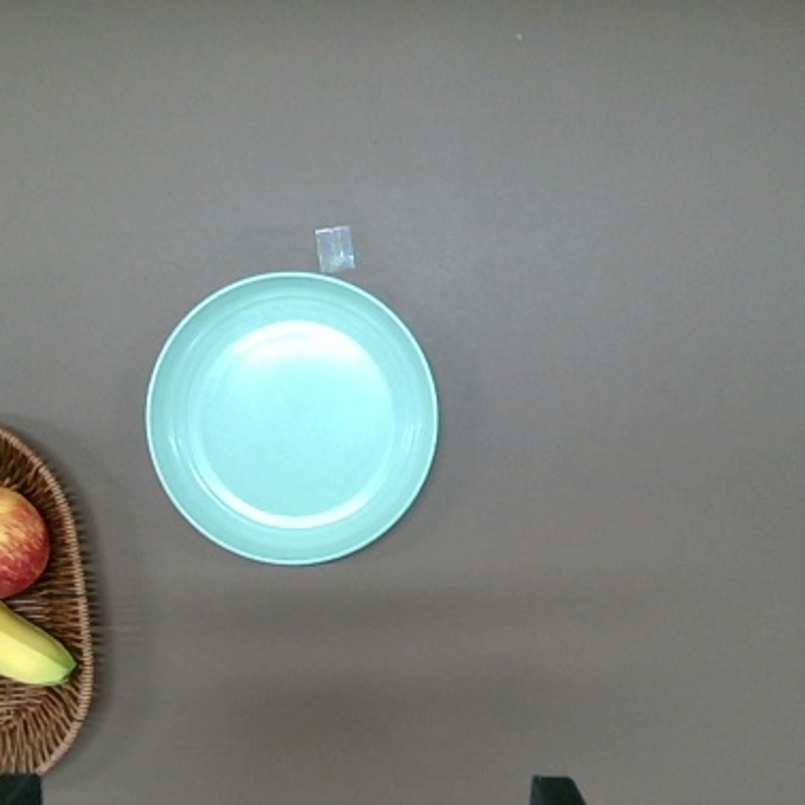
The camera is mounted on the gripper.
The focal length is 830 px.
<question>Give the depth of the wicker basket relative to the camera.</question>
<answer>60.5 cm.</answer>
<question>Could you estimate how far the pale mint-green plate is from the camera?</question>
<answer>57.3 cm.</answer>
<question>the pale mint-green plate how wide</question>
<answer>19.5 cm.</answer>
